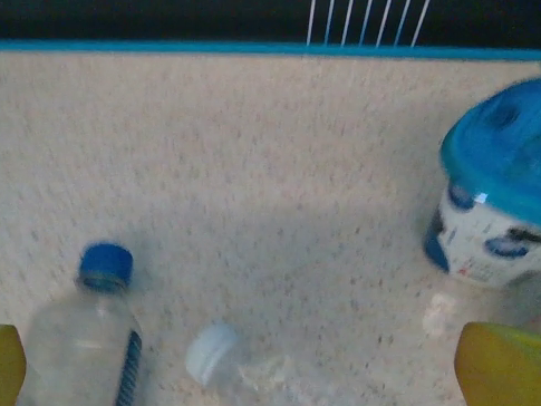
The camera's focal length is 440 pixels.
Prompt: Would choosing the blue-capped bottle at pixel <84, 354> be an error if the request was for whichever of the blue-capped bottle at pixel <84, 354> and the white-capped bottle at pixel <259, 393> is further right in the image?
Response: yes

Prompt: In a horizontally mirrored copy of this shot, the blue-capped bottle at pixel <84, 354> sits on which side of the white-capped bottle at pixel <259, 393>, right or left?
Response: right

